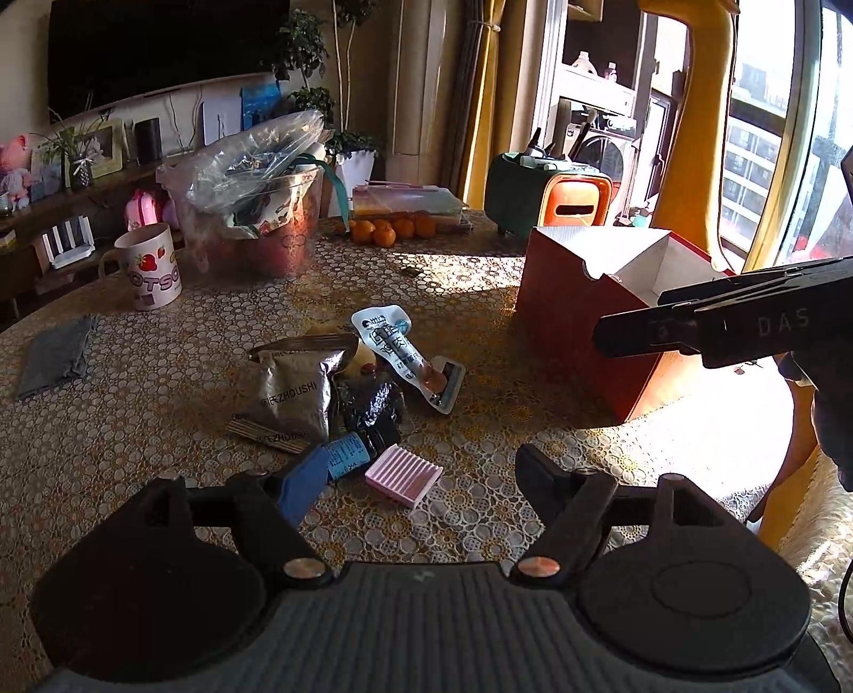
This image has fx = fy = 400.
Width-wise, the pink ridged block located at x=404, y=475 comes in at 4.6cm.
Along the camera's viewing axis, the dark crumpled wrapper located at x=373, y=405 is 30.4cm out.
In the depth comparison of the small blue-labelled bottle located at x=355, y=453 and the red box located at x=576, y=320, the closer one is the small blue-labelled bottle.
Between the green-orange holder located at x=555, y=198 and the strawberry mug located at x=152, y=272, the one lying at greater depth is the green-orange holder.
